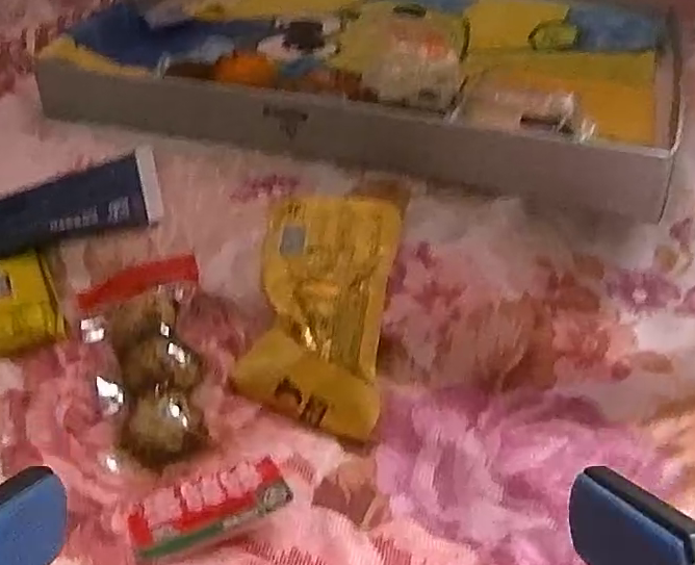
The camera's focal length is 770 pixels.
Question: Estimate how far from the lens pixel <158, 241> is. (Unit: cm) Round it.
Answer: Approx. 36 cm

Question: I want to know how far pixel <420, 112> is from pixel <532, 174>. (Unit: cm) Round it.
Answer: Approx. 6 cm

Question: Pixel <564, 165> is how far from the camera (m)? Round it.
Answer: Approx. 0.33 m

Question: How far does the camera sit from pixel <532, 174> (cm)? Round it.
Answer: Approx. 34 cm

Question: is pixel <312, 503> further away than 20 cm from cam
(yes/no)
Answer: Yes

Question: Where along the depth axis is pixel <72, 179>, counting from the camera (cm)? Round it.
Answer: Approx. 37 cm

